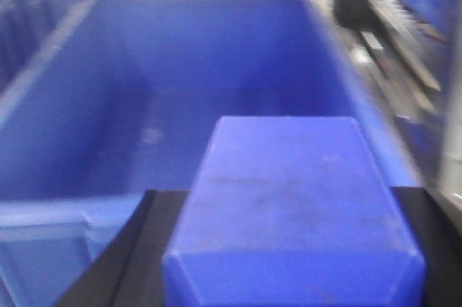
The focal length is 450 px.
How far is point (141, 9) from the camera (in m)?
0.70
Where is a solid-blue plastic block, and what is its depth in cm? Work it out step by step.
Pixel: (292, 237)
Edge pixels: (177, 223), (405, 223)
Size in pixels = 405 - 177 = 228 px
Physical size: about 3.9 cm
Distance from the camera = focal length * physical size / size in pixels = 450 * 3.9 / 228 = 7.7 cm
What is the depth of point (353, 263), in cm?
7.0
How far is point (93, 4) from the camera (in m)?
0.67
